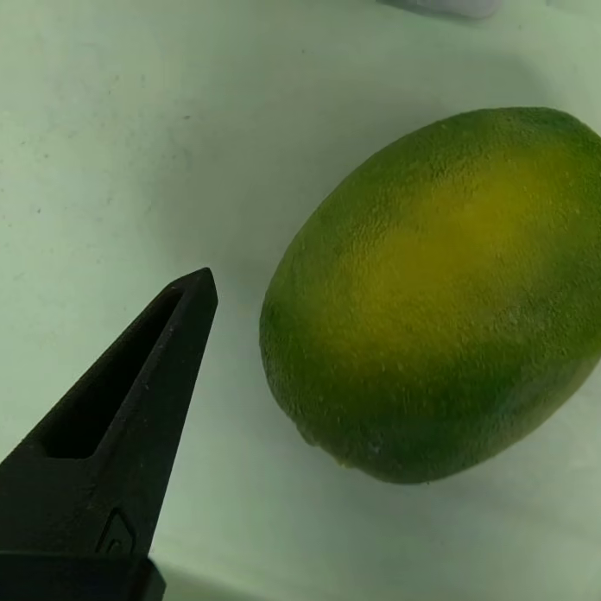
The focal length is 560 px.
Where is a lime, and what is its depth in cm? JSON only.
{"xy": [447, 293], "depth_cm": 9.3}
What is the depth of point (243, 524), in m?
0.182
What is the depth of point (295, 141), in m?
0.147
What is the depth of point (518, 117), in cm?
10.2
